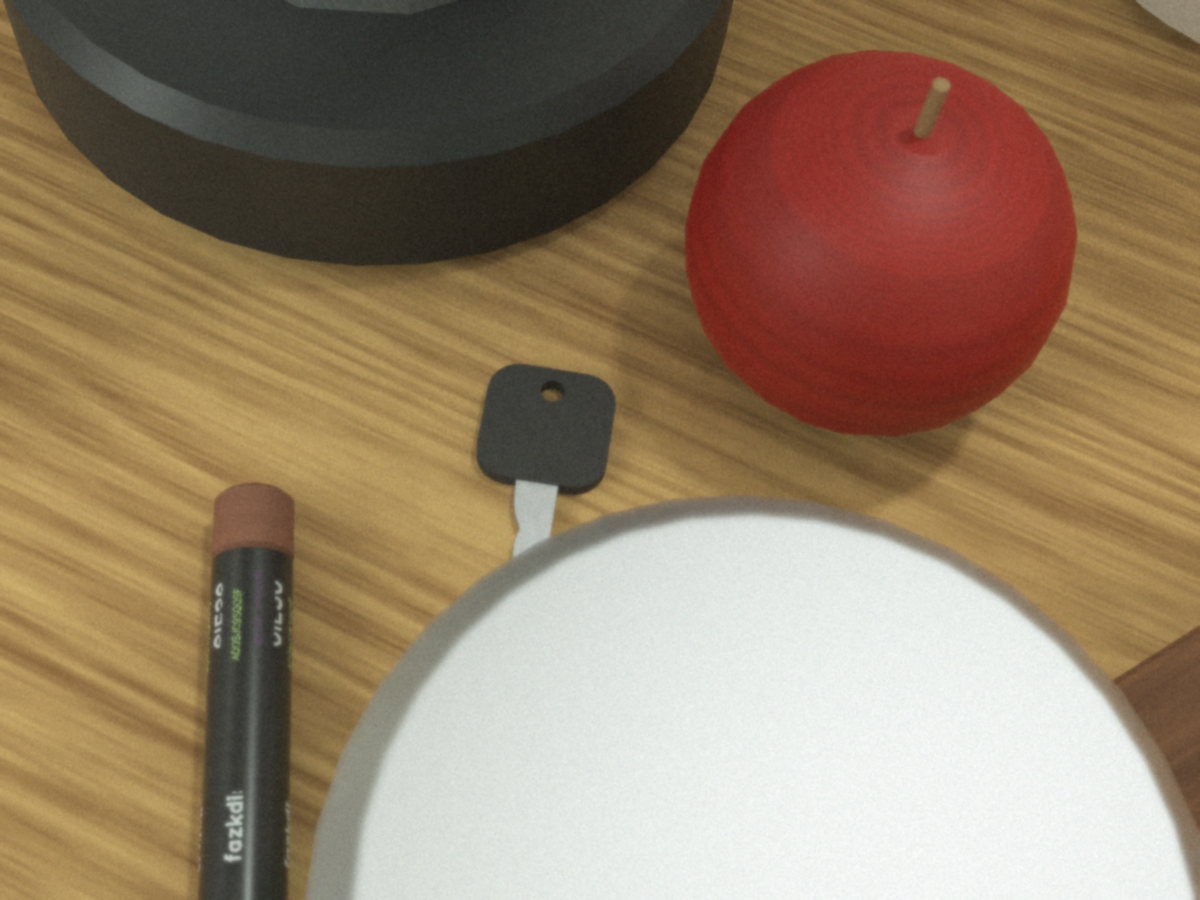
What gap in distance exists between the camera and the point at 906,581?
0.140m

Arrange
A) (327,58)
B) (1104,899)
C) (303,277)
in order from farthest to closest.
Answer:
(303,277) → (327,58) → (1104,899)

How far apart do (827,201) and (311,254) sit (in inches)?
3.64

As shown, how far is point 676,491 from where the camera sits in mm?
266

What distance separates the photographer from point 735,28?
12.43 inches

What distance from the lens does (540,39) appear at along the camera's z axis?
0.264m

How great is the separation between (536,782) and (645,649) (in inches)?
0.57

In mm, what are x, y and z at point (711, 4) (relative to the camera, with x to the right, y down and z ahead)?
(19, -75, 275)

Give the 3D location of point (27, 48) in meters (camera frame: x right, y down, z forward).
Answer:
(-0.096, -0.068, 0.273)

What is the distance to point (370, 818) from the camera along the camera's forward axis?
0.126 meters

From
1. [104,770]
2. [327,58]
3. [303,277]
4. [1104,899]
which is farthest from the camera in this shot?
[303,277]

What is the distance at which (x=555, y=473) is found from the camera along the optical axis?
0.862 ft

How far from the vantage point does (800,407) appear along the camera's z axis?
0.250 meters

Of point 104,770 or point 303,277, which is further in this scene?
point 303,277

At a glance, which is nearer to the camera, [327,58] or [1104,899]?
[1104,899]

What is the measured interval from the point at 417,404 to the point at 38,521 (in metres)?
0.063

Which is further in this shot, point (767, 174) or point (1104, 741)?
point (767, 174)

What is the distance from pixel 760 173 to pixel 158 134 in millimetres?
96

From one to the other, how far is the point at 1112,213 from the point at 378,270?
0.136m

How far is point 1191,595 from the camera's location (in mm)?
265

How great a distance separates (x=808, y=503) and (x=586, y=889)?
41 millimetres

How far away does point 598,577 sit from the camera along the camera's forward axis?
0.138 metres

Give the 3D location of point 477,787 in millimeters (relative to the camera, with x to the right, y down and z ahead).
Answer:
(-10, 27, 128)
